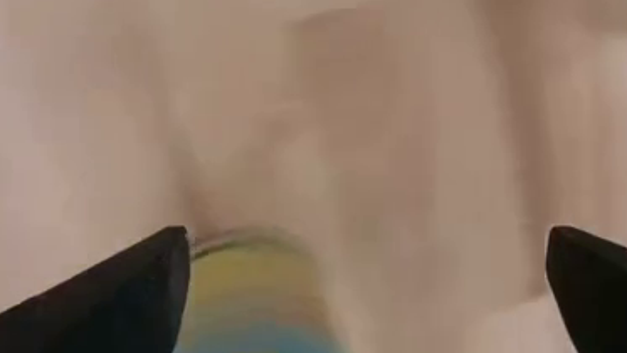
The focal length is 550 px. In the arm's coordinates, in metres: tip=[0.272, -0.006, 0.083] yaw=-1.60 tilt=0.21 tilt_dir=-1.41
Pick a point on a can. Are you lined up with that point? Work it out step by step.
Can: pixel (249, 335)
Where the gripper would land: (300, 124)
Gap right in the image ≈ -0.025 m
Gap up in the image ≈ -0.043 m
Image right, in the arm's axes = (cos(yaw), sin(yaw)) = (cos(-1.60), sin(-1.60)) = (-0.029, -1.000)
Image up, in the arm's axes = (-sin(yaw), cos(yaw)) = (1.000, -0.029)
Move = gap right × image right + gap up × image up = -0.025 × (-0.029, -1.000) + (-0.043) × (1.000, -0.029) = (-0.042, 0.026) m
New position = tip + move = (0.272, -0.006) + (-0.042, 0.026) = (0.230, 0.020) m
Length of the move = √((-0.042)² + 0.026²) = 0.049 m
Lined up (within 0.02 m)? 0.049 ≥ 0.02, so no
